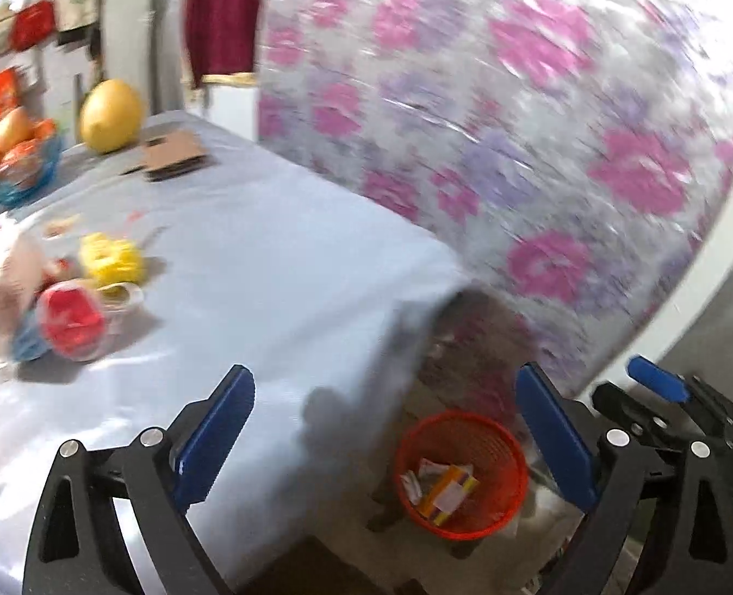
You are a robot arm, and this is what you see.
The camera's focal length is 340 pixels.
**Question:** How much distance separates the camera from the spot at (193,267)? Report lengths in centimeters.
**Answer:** 24.8 cm

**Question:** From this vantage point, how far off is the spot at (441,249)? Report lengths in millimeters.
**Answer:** 263 mm

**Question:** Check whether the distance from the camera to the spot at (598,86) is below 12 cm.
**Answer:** nope

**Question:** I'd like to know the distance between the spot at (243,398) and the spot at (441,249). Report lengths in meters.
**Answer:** 0.203 m

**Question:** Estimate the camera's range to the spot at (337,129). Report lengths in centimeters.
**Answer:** 51.9 cm

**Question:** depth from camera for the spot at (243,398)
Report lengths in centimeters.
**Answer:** 10.1 cm

